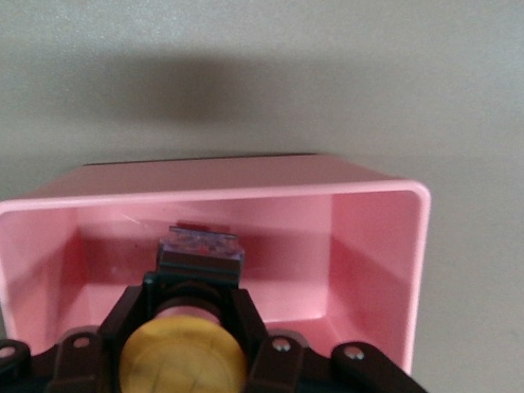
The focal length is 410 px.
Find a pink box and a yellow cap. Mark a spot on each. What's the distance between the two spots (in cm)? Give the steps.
Pink box: at (331, 230), depth ~ 21.3 cm
Yellow cap: at (183, 364), depth ~ 11.7 cm
Offset across the image ~ 7.3 cm
Depth offset = 21.3 - 11.7 = 9.6 cm
Straight-line distance = sqrt(offset across the image**2 + depth offset**2) = sqrt(7.3**2 + 9.6**2) = 12.1 cm
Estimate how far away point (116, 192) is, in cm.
13.4
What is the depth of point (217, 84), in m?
0.193
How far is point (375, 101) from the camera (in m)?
0.201
